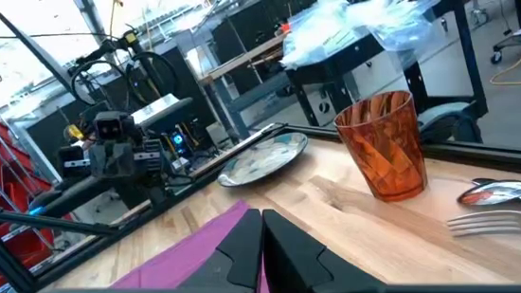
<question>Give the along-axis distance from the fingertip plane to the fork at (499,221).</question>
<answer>6.2 inches</answer>
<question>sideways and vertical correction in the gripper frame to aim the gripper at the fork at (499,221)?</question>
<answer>right by 9.5 inches; down by 3.5 inches</answer>
